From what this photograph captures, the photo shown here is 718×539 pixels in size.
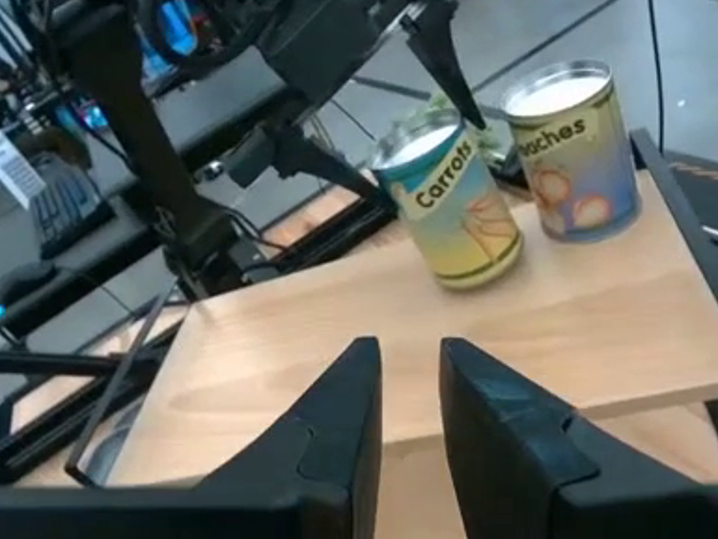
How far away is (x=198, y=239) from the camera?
69.3 cm

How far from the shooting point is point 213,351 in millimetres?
490

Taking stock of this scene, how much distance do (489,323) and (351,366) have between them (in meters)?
0.299

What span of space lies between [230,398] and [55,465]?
415mm

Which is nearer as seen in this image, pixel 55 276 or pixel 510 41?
pixel 55 276

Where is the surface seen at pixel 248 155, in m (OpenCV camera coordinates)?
(-0.063, -0.065, 0.343)

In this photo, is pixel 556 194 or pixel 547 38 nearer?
pixel 556 194

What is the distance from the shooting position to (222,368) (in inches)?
18.35

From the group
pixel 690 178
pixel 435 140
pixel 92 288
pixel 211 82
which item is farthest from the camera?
pixel 690 178

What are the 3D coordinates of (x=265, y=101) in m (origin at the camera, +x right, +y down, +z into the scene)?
(-0.167, -0.301, 1.075)

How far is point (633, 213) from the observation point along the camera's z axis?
15.17 inches

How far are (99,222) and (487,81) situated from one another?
2517 millimetres

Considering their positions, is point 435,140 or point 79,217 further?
point 79,217

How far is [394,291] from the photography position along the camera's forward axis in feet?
1.463

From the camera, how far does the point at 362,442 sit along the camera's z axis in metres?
0.068

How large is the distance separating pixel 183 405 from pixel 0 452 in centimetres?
45.6

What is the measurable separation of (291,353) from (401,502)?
6.01 inches

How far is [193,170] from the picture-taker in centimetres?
105.0

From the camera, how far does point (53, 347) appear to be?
1.030 metres

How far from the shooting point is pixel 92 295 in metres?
1.046

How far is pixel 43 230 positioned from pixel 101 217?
0.473ft

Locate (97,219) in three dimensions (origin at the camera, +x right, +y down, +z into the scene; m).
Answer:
(-0.486, -0.094, 1.121)

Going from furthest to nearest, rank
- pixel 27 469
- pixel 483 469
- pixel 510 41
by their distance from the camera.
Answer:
1. pixel 510 41
2. pixel 27 469
3. pixel 483 469
